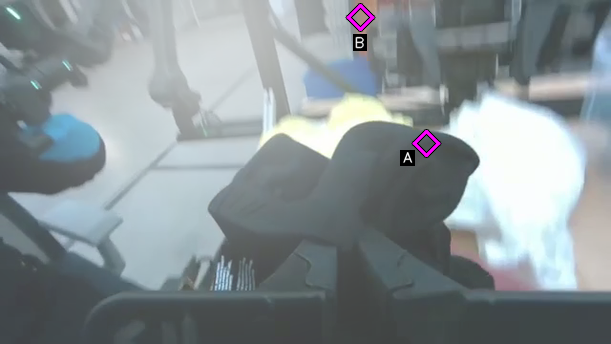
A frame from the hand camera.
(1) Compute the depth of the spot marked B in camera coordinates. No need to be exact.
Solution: 2391 millimetres.
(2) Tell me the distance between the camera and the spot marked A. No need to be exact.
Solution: 98 millimetres.
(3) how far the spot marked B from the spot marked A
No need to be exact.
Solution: 2617 millimetres.
